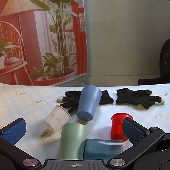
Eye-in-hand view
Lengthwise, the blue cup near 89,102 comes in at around 121 millimetres.
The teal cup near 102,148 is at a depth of 316 millimetres.
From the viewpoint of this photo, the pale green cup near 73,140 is 343 millimetres away.
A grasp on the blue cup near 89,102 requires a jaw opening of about 65 millimetres.
